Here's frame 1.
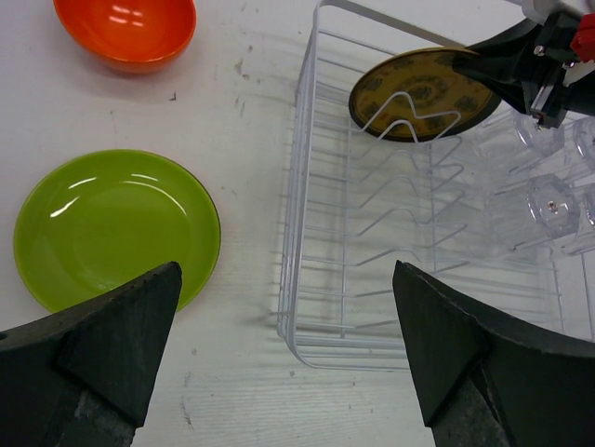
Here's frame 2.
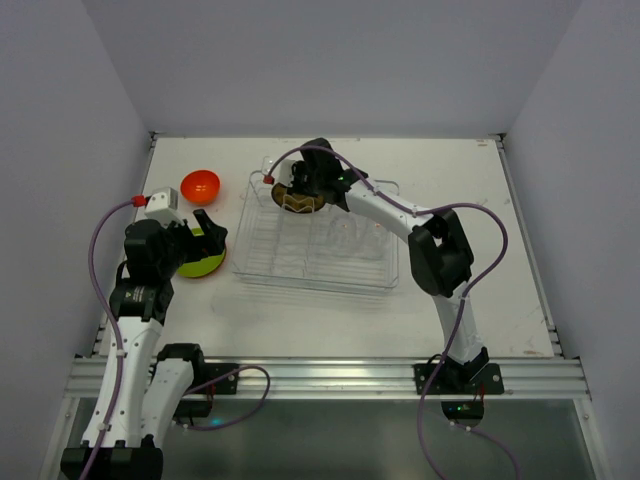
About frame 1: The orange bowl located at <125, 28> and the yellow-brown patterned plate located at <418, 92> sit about 28.8cm from each other.
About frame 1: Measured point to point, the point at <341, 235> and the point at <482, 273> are 19.3cm apart.
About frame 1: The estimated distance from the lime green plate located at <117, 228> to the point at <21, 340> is 25.8cm.
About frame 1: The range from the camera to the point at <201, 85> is 37.6cm.
